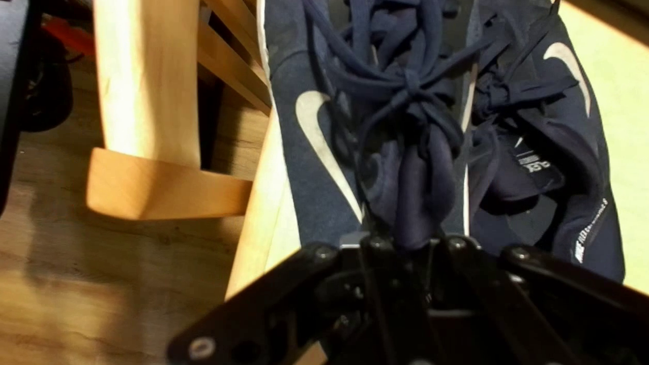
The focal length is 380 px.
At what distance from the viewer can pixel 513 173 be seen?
8.34 inches

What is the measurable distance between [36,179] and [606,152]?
1.444 metres

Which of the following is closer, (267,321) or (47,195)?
(267,321)

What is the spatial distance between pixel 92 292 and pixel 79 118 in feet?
1.806

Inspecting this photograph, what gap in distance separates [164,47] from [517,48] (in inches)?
8.00

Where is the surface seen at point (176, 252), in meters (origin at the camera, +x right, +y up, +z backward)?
(-0.469, -0.224, -1.206)

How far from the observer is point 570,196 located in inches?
8.88

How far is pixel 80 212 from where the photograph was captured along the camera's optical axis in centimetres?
120.2

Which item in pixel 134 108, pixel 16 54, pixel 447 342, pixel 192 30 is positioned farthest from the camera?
pixel 16 54

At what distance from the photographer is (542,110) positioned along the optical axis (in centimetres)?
21.3

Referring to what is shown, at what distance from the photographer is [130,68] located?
180 millimetres

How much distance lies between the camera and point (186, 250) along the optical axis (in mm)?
1206

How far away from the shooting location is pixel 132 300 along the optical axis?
121.0 cm

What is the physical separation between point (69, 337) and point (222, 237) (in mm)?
584

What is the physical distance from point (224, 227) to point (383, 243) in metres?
1.137

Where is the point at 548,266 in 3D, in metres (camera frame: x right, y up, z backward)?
(0.066, -0.025, -0.112)

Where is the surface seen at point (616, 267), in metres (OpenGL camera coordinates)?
(0.177, -0.052, -0.230)

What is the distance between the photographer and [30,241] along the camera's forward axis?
3.935 ft

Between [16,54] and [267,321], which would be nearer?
[267,321]

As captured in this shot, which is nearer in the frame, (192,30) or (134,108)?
(134,108)

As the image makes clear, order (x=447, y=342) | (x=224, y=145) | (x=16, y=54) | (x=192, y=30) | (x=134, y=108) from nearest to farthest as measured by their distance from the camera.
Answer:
(x=447, y=342), (x=134, y=108), (x=192, y=30), (x=16, y=54), (x=224, y=145)

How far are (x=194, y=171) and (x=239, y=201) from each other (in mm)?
77

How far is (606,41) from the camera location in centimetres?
29.6
